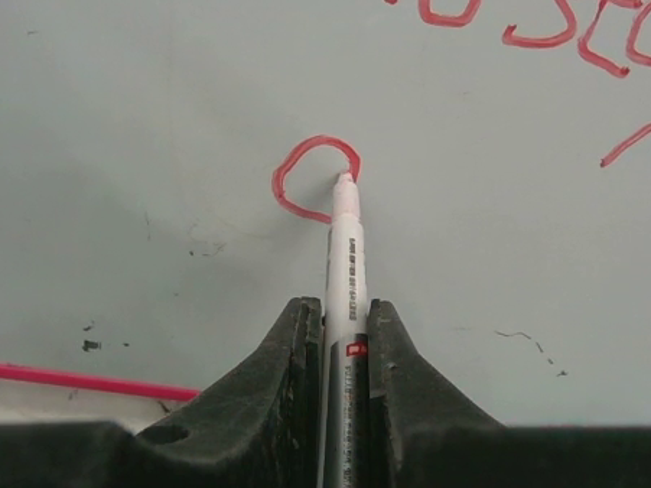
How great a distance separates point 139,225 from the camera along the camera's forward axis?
0.200m

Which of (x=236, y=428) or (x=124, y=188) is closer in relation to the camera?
(x=236, y=428)

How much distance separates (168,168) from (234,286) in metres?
0.047

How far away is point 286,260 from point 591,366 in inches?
5.35

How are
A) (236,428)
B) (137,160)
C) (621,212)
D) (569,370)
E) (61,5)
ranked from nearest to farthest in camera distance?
(236,428) < (61,5) < (137,160) < (621,212) < (569,370)

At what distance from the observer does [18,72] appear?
6.85 inches

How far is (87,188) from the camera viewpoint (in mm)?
192

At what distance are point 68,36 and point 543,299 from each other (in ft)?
0.586

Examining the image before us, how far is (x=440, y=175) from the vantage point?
20.0 cm

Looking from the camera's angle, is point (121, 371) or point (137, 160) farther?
point (121, 371)

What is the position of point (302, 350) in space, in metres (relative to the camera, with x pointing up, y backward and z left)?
(-0.020, -0.120, 0.004)

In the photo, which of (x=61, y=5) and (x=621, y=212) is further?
(x=621, y=212)

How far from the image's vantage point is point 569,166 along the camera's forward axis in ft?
0.661

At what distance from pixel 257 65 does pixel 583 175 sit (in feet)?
0.369

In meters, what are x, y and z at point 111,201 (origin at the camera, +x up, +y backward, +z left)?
(0.013, -0.195, 0.065)

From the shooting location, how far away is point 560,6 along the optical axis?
0.175 meters

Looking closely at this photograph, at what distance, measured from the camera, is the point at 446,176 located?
0.200 metres

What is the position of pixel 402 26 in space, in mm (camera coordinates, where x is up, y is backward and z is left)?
(62, -175, -22)

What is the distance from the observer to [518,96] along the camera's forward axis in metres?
0.187

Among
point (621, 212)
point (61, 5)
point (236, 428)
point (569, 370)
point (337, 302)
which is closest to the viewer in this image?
point (236, 428)

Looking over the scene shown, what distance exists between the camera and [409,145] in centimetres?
19.3

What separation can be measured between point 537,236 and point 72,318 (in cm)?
16.1

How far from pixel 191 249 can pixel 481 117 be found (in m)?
0.101
